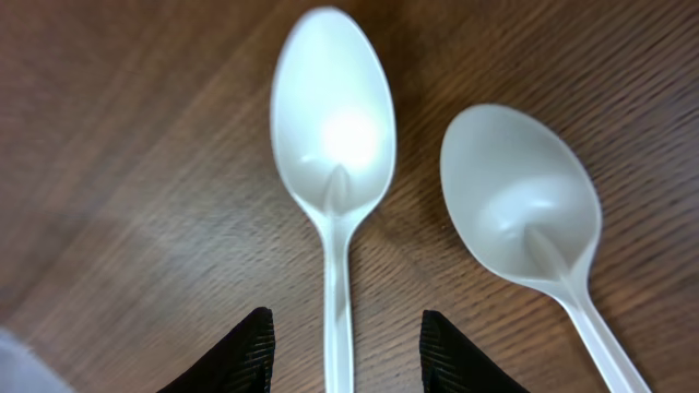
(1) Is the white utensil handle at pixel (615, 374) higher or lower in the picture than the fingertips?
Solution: lower
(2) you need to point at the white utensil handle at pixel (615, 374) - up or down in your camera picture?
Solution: down
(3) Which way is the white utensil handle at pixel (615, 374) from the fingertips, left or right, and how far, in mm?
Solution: 90 mm right
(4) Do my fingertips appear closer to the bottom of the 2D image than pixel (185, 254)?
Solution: yes
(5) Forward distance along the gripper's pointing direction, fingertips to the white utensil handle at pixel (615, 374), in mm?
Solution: 11 mm
